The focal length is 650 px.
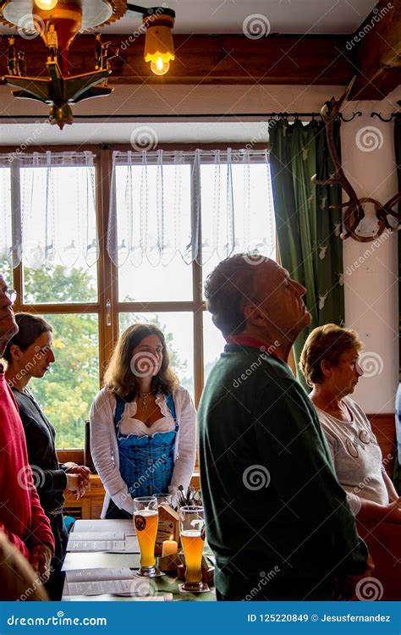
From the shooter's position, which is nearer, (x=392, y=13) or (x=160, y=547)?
(x=160, y=547)

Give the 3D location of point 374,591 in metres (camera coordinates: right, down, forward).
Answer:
(0.54, 0.84, 2.02)

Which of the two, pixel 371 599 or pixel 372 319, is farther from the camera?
pixel 372 319

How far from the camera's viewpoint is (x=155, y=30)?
2156 millimetres

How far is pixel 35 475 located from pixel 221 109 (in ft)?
7.96

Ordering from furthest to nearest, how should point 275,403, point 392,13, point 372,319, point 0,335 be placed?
point 372,319 → point 392,13 → point 0,335 → point 275,403

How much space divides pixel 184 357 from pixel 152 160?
126 centimetres

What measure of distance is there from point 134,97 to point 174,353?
5.15 feet

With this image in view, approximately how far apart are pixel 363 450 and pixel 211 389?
93 cm

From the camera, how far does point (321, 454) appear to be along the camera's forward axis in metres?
1.33

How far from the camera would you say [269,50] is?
3711mm

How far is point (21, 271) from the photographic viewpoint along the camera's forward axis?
4.14m

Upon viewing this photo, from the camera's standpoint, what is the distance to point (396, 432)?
3.53 m

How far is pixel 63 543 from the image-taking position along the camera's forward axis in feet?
8.11

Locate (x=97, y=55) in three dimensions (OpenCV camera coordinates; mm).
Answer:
(-320, -816, 2039)

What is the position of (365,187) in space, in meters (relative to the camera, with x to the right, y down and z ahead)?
(0.98, -0.77, 3.90)

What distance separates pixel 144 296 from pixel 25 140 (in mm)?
1213

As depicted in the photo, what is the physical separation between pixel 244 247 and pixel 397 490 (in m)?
1.68

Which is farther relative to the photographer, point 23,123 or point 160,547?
point 23,123

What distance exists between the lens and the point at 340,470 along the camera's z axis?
2.12m

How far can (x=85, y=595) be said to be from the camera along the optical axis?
164cm

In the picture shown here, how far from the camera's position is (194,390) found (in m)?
4.18

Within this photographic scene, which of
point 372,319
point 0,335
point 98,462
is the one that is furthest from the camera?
point 372,319
